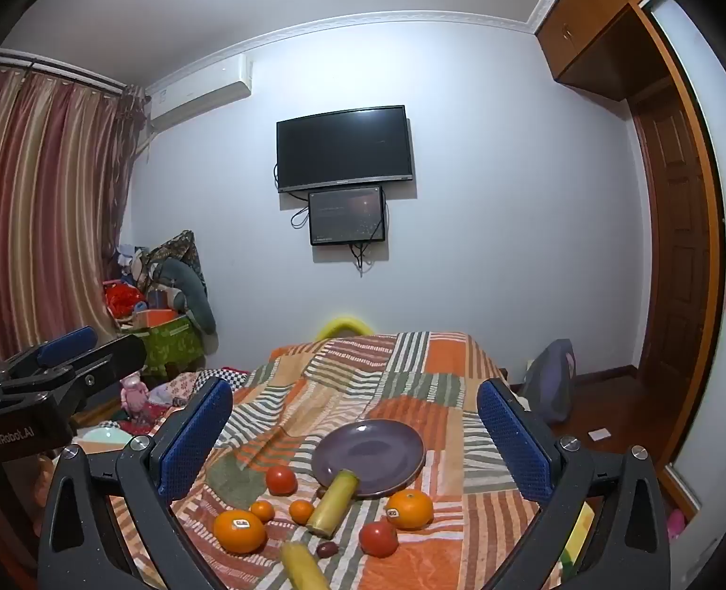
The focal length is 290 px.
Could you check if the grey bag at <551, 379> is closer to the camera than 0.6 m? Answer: no
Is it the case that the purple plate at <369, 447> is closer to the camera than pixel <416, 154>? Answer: yes
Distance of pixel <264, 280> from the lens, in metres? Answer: around 1.64 m
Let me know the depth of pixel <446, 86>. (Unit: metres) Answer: around 1.31 m
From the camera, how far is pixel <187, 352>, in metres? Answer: around 1.54 m
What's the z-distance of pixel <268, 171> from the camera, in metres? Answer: around 1.52 m
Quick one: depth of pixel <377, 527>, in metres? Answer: around 0.26 m
